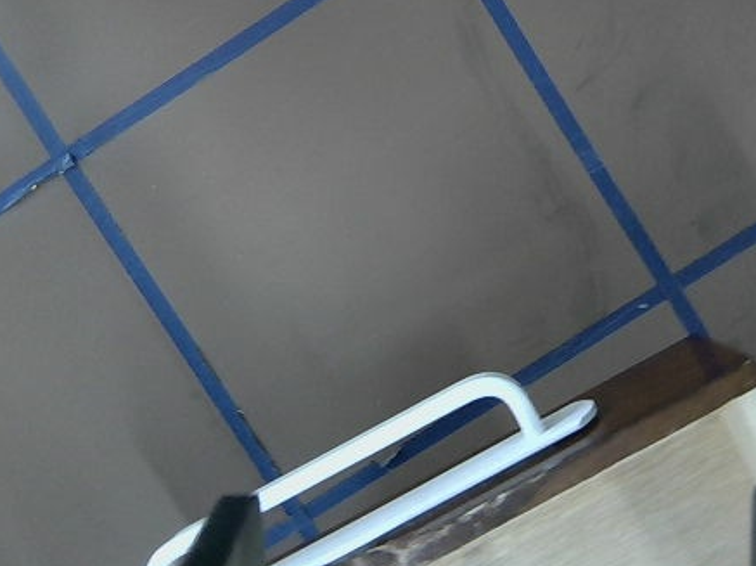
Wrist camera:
Question: Is the gap between the fingertips and the white bar handle smaller than 0.065 meters? Return a boolean.
Answer: false

